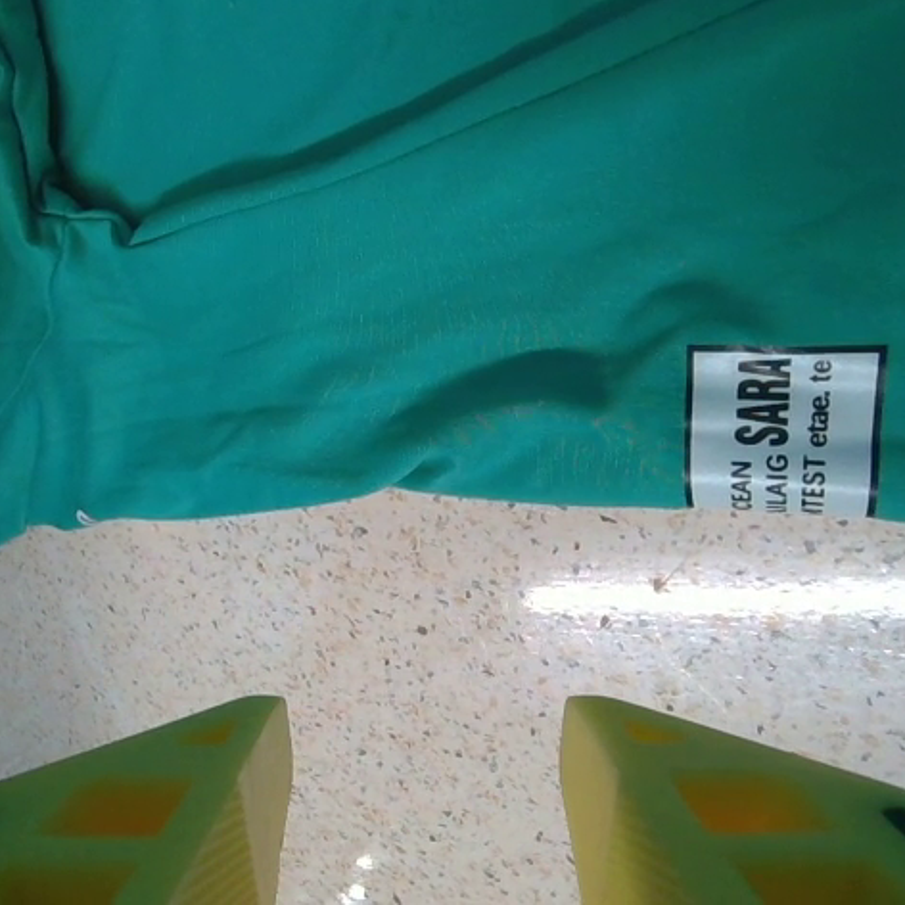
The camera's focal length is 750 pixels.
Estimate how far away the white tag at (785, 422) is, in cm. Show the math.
True size ≈ 3.3 cm
Endpoints: (784, 510), (786, 349)
Size in the image = sqrt((786 - 784)^2 + (510 - 349)^2) = 161 px
Depth = focal length * true size / size in the image = 750 * 3.3 / 161 = 15.4 cm
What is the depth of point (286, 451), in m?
0.230
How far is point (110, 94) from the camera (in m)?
0.226
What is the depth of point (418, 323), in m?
0.192
